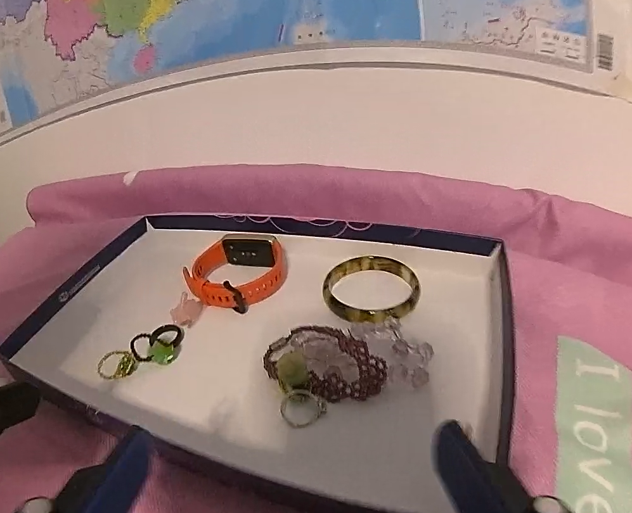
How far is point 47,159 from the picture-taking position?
50.0 cm

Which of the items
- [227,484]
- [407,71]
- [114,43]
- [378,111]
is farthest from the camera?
[114,43]

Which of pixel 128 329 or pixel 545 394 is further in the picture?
pixel 128 329

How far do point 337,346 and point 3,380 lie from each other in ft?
0.81

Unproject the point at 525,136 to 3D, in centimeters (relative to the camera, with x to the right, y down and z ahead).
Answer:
(16.5, -10.2, 26.9)

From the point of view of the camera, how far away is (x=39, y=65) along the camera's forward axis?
0.40 m

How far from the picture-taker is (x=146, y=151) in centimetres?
42.2

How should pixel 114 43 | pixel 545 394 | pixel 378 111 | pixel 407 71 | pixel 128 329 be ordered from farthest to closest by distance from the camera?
pixel 114 43 → pixel 378 111 → pixel 407 71 → pixel 128 329 → pixel 545 394

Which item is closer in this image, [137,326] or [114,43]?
[137,326]

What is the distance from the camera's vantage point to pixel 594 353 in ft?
0.58

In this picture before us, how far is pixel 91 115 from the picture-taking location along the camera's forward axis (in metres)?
0.42

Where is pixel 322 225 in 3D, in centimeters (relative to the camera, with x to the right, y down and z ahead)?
(0.5, -2.2, 28.0)

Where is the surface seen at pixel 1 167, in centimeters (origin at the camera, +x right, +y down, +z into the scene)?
(-60.6, -21.1, 57.0)

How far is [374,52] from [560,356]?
10.05 inches

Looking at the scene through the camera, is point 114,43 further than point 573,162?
Yes

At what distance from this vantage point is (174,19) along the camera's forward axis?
0.32 m

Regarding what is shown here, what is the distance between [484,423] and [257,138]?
1.024ft

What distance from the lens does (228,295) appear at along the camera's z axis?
0.24 m

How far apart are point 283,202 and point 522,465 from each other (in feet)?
0.95

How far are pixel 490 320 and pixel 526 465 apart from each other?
0.10m

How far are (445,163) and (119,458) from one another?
12.14 inches

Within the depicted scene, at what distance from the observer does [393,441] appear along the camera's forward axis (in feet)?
0.52

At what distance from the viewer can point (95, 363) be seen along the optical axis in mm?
216
